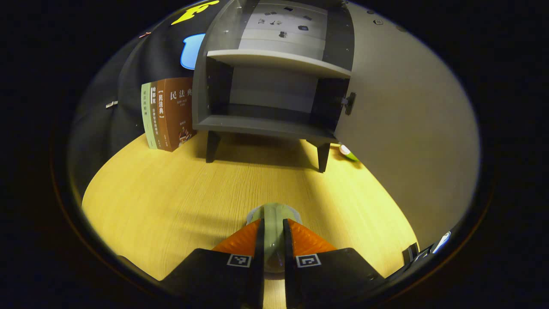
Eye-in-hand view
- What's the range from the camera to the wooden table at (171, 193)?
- That's 0.233 m.
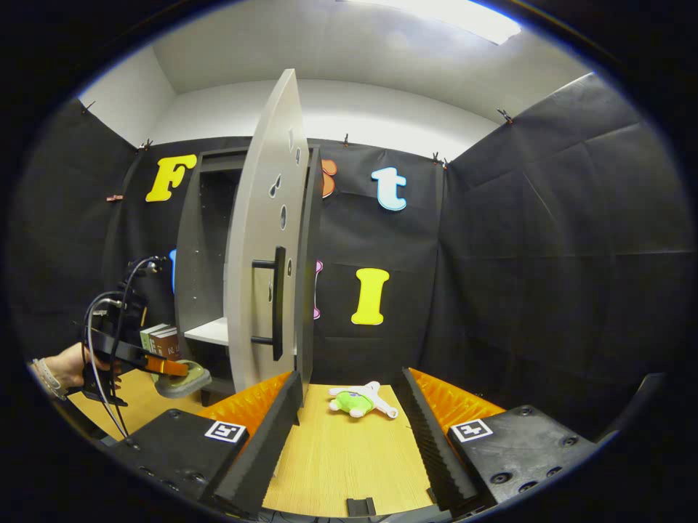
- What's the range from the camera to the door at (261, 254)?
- That's 0.267 m.
